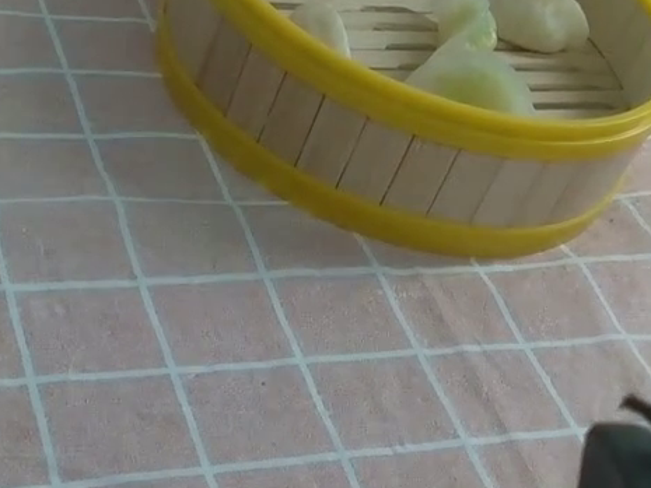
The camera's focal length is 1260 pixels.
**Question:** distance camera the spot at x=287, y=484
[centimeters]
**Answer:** About 41.7 centimeters.

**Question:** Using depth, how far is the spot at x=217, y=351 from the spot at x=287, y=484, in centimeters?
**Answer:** About 5.6 centimeters.

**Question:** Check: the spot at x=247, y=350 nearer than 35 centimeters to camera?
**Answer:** No.

